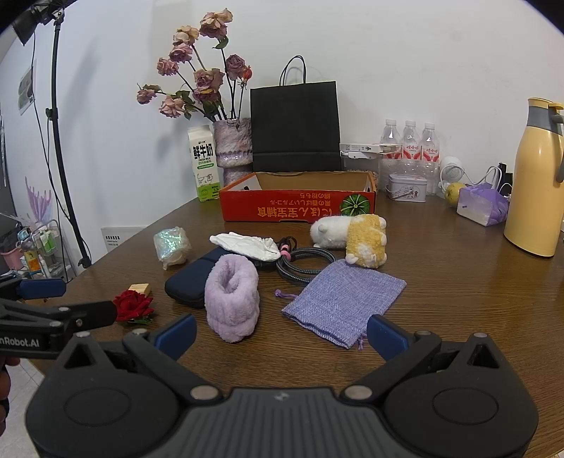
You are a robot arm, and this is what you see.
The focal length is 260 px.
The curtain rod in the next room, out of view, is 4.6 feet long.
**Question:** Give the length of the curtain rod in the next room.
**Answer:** 4.6 feet

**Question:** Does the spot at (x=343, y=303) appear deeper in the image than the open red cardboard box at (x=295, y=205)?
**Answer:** no

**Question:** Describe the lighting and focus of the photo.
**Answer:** The scene is brightly and evenly lit, and the objects on the table are mostly in focus.

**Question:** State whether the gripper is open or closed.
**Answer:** The gripper is open.

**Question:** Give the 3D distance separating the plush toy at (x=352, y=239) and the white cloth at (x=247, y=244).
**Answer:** roughly 0.147 meters

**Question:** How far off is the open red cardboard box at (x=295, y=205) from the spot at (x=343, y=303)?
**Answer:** Approximately 0.280 meters.

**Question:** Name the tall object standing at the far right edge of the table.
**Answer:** It is a yellow thermos-style jug with a dark grey collar and handle.

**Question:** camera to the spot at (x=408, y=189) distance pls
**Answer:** Roughly 0.626 meters.

